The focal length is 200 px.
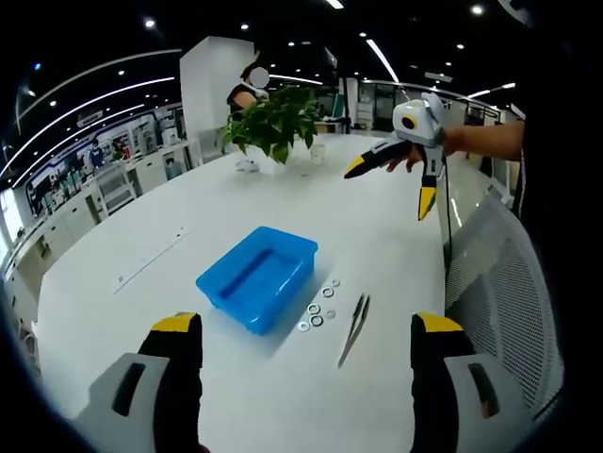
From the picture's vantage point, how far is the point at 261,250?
37.1 centimetres

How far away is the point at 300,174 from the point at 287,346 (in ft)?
2.11

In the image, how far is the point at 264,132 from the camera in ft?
1.99

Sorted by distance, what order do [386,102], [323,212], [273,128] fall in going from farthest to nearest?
[386,102]
[273,128]
[323,212]

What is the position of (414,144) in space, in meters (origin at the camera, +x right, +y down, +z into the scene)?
(0.186, -0.142, 0.284)

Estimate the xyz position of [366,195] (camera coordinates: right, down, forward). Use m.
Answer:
(0.185, -0.097, 0.575)

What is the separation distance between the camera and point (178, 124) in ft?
10.79

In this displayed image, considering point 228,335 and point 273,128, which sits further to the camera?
point 273,128

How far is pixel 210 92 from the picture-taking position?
7.968 ft

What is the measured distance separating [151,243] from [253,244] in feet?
1.08

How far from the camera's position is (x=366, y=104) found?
5.00 m

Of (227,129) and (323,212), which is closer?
(323,212)

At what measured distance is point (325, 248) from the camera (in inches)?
15.23

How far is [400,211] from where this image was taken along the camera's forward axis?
19.32 inches

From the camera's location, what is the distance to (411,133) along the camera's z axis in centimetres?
25.8

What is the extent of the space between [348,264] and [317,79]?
18.530 feet

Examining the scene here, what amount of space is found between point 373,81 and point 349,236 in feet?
20.45

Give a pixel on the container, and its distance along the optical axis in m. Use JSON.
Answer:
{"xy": [256, 274], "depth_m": 0.331}
